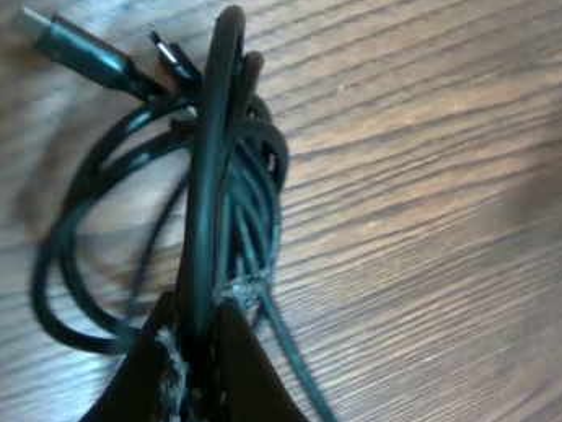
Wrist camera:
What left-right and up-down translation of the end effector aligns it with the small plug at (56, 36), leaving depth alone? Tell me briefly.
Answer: The offset is 43 millimeters to the left and 31 millimeters up.
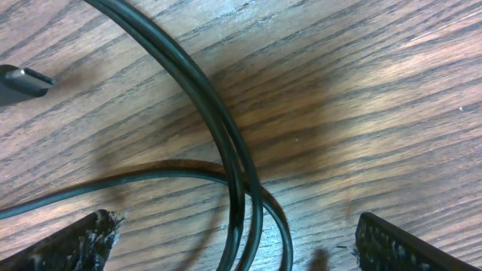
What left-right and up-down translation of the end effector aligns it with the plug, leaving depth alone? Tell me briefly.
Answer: The offset is 70 millimeters to the left and 53 millimeters up.
